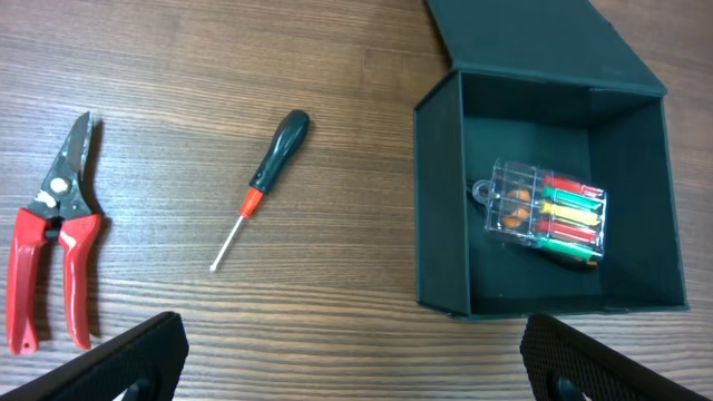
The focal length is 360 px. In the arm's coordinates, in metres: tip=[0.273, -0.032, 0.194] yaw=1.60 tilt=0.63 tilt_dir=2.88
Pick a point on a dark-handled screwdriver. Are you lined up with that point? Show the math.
Dark-handled screwdriver: at (291, 134)
Spot straight below the gripper: (302, 278)
Gap right in the picture ≈ -0.014 m
Gap up in the picture ≈ 0.114 m
Picture right, in the arm's axes = (cos(yaw), sin(yaw)) = (cos(1.60), sin(1.60)) = (-0.029, 1.000)
Picture up, in the arm's axes = (-sin(yaw), cos(yaw)) = (-1.000, -0.029)
Move = gap right * picture right + gap up * picture up = -0.014 * (-0.029, 1.000) + 0.114 * (-1.000, -0.029) = (-0.114, -0.017) m
New position = tip + move = (0.273, -0.032) + (-0.114, -0.017) = (0.159, -0.049) m
Distance to move = sqrt((-0.114)^2 + (-0.017)^2) = 0.115 m
Lined up (within 0.02 m)? 0.115 >= 0.02, so no
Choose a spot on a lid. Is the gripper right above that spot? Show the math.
Lid: at (546, 39)
Spot straight below the gripper: (302, 278)
Gap right in the picture ≈ 0.198 m
Gap up in the picture ≈ 0.205 m
Picture right, in the arm's axes = (cos(yaw), sin(yaw)) = (cos(1.60), sin(1.60)) = (-0.029, 1.000)
Picture up, in the arm's axes = (-sin(yaw), cos(yaw)) = (-1.000, -0.029)
Move = gap right * picture right + gap up * picture up = 0.198 * (-0.029, 1.000) + 0.205 * (-1.000, -0.029) = (-0.211, 0.192) m
New position = tip + move = (0.273, -0.032) + (-0.211, 0.192) = (0.062, 0.160) m
Distance to move = sqrt((-0.211)^2 + 0.192^2) = 0.285 m
Lined up (within 0.02 m)? 0.285 >= 0.02, so no
